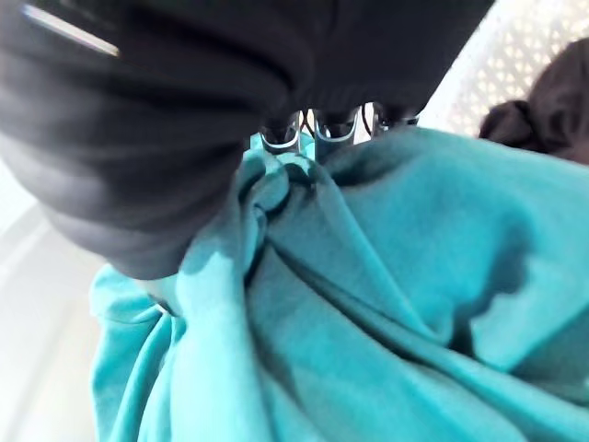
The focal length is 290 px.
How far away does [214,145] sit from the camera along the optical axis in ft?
0.206

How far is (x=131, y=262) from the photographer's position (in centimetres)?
8.1

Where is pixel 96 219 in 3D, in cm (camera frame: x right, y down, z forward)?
(-4.2, -0.4, 6.7)

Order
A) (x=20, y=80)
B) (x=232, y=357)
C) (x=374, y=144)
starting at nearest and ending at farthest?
1. (x=20, y=80)
2. (x=232, y=357)
3. (x=374, y=144)

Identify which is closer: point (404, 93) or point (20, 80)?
point (20, 80)

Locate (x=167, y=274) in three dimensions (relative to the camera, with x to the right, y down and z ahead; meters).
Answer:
(-0.035, 0.012, 0.089)

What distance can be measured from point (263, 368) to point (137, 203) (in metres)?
0.050

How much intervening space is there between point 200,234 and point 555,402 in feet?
0.317

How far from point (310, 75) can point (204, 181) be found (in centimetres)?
3.4

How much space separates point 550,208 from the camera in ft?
0.265

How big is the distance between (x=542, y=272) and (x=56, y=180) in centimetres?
11.7

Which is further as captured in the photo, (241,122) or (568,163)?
(568,163)

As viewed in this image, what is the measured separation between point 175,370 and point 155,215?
43 mm

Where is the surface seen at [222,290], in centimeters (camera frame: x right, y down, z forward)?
(-1.6, 1.5, 7.8)

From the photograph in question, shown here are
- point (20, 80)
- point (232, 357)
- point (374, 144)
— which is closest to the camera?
point (20, 80)

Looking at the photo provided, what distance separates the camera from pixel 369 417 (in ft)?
0.224

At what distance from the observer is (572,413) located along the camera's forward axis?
0.065m

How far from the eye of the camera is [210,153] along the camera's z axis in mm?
64

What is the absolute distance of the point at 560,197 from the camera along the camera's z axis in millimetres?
83

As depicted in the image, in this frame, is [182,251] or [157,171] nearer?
[157,171]

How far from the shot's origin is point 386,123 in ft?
0.349

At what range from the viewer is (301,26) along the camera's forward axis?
51mm

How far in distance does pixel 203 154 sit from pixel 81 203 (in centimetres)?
2.8
